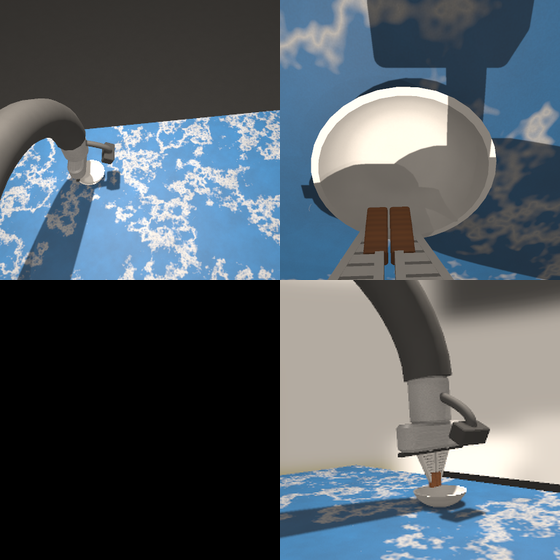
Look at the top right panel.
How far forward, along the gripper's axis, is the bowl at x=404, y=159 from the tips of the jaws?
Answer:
About 1.8cm.
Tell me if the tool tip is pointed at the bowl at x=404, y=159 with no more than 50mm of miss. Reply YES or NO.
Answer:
YES.
